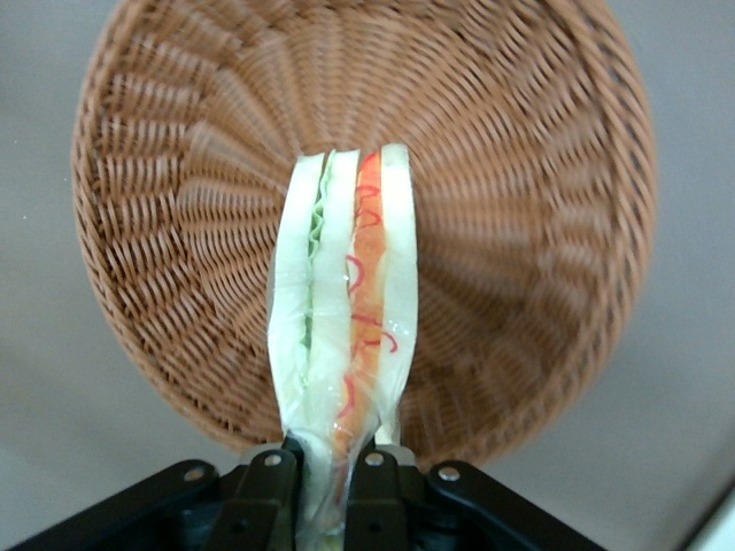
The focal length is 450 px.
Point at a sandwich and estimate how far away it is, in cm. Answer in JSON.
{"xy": [342, 333], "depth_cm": 13.5}
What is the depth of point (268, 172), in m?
0.264
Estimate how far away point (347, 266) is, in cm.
14.6
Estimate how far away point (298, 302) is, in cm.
14.0
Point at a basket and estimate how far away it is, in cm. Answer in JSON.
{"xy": [539, 229], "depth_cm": 23.3}
